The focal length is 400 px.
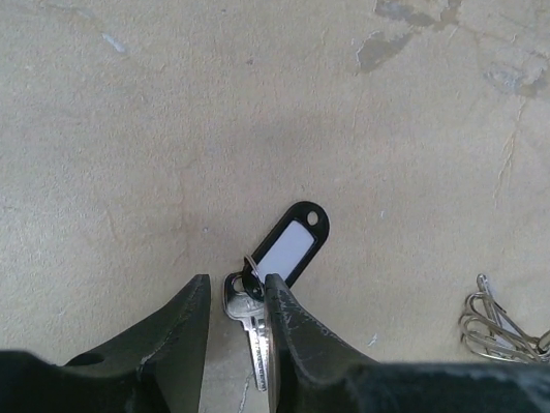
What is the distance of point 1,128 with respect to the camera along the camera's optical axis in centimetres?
13.7

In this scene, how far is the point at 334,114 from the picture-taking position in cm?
18.2

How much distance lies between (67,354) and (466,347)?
18.6 cm

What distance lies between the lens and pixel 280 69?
0.569 ft

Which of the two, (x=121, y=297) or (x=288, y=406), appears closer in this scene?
(x=288, y=406)

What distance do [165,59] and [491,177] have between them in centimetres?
17.1

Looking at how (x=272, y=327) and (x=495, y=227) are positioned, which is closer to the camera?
(x=272, y=327)

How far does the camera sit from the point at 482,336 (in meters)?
0.210

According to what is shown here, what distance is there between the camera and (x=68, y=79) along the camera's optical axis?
0.474 feet

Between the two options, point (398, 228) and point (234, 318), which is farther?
point (398, 228)

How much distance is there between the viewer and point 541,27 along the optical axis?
0.227 meters

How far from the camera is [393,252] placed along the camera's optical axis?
0.629 ft

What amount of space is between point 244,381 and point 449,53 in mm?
184

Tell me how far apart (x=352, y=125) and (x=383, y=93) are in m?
0.023

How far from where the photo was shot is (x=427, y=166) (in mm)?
199

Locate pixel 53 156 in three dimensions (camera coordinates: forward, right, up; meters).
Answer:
(0.142, -0.080, 0.018)

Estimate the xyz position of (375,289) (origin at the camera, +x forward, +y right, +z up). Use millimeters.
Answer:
(188, 47, -39)

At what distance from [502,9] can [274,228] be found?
17.2 centimetres

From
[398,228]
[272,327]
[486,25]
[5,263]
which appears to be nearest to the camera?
[272,327]

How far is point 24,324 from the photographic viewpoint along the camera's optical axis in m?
0.138

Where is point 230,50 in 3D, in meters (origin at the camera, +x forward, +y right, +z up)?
(0.166, -0.019, 0.064)

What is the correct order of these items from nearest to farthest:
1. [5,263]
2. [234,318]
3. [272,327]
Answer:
[272,327] < [5,263] < [234,318]

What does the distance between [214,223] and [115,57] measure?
2.90 inches
